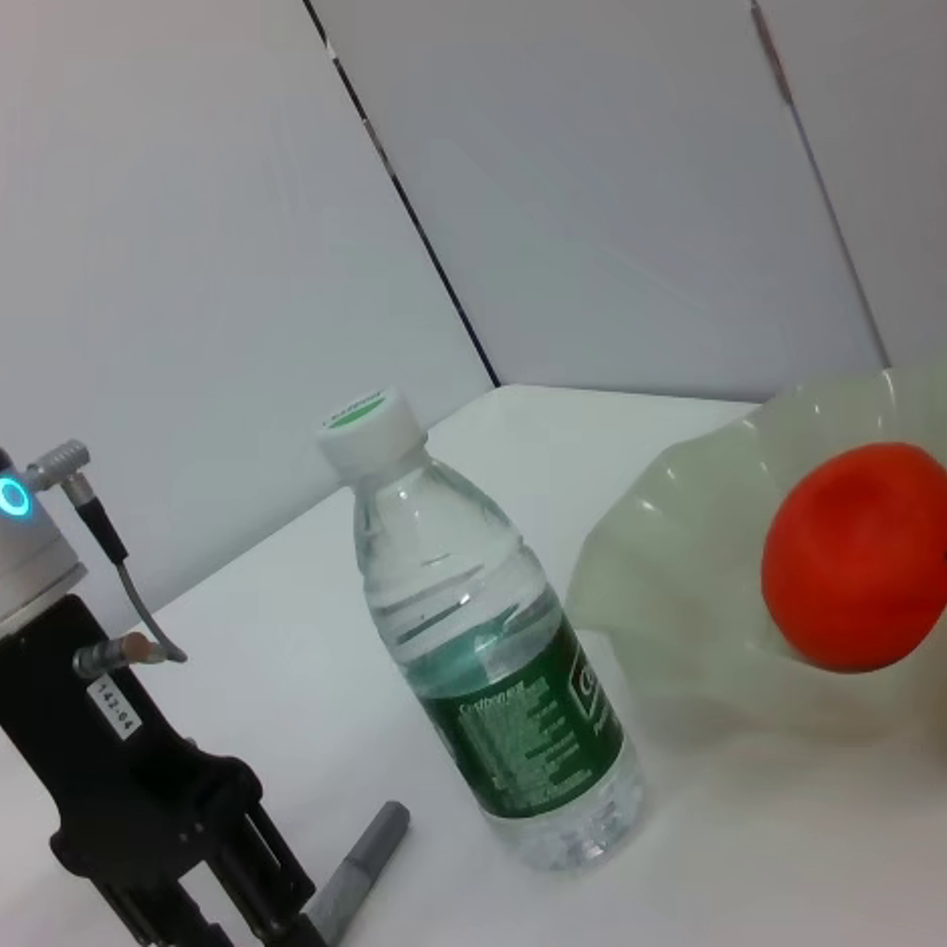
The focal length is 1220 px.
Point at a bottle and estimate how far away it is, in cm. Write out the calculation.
Location: (477, 633)
Endpoints: (359, 401), (592, 860)
Size in pixels = √((592 − 359)² + (860 − 401)²) = 515 px
Physical size ≈ 18.1 cm
Depth = focal length × physical size ÷ size in pixels = 1220 × 18.1 ÷ 515 = 42.9 cm
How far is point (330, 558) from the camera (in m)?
0.806
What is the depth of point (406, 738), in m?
0.561
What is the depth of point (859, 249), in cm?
59.7
